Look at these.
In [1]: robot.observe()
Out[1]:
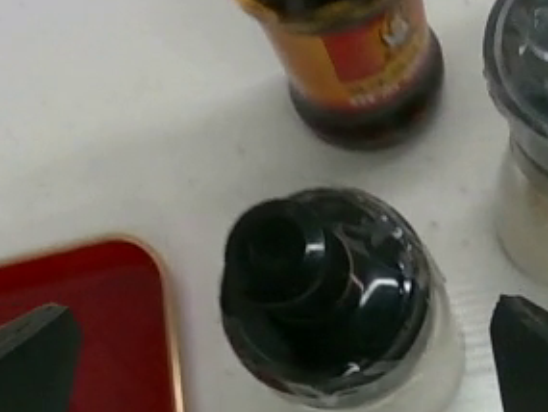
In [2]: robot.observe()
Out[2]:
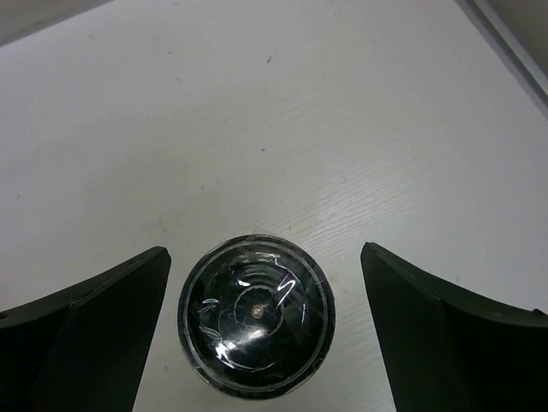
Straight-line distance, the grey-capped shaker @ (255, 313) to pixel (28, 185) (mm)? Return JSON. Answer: {"answer_mm": 273}
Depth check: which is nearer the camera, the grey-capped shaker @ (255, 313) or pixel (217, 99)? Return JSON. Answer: {"answer": "grey-capped shaker @ (255, 313)"}
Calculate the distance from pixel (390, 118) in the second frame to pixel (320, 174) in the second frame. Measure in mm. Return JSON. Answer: {"answer_mm": 82}
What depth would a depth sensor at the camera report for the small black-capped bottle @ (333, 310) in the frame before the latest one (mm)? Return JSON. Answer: {"answer_mm": 185}
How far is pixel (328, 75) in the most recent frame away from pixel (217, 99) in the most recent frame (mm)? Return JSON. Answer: {"answer_mm": 105}
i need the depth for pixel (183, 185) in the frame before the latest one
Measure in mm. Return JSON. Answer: {"answer_mm": 350}
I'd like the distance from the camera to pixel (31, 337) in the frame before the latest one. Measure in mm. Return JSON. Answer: {"answer_mm": 128}
